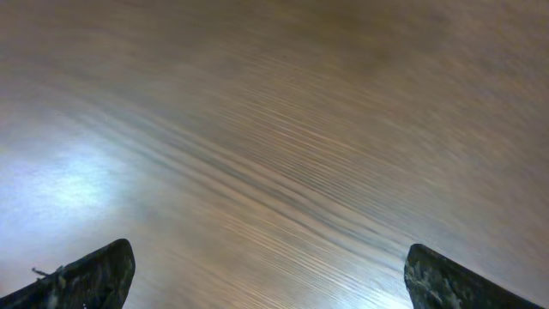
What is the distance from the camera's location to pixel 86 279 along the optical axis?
0.07m

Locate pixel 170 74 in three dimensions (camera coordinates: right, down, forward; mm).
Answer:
(-83, -65, 226)

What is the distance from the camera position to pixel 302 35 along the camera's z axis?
0.645 ft

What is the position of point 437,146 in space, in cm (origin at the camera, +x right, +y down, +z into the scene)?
(10.8, -0.5, 18.0)

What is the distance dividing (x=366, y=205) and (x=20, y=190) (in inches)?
13.26

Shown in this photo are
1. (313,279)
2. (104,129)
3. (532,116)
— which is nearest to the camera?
(532,116)

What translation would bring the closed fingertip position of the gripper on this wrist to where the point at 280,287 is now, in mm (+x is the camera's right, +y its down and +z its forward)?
(7, 70, 123)

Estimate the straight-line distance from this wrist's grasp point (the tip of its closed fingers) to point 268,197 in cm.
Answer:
11.9

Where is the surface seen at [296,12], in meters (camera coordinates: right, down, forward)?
(0.017, -0.100, 0.196)

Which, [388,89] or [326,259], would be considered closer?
[388,89]

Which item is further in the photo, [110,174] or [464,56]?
[110,174]

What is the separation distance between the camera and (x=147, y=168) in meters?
0.24

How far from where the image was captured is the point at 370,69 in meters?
0.19

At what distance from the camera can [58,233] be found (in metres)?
0.28

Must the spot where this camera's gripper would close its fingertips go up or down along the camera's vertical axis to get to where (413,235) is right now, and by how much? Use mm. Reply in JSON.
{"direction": "down", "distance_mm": 21}

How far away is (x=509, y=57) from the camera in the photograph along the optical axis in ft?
0.55

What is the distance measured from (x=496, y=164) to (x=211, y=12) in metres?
0.22

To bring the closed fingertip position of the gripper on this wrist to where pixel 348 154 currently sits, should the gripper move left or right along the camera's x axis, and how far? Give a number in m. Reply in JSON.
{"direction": "right", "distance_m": 0.054}

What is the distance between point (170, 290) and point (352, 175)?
0.19 m

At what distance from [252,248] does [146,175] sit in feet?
0.36

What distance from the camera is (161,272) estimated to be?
9.69 inches

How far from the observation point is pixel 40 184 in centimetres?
27.5

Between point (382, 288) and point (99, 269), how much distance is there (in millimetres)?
187

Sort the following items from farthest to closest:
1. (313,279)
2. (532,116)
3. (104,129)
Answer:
(104,129) → (313,279) → (532,116)

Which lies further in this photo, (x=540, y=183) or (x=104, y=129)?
(x=104, y=129)

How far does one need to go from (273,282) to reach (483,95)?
19.5cm

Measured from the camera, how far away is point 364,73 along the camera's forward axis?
0.617ft
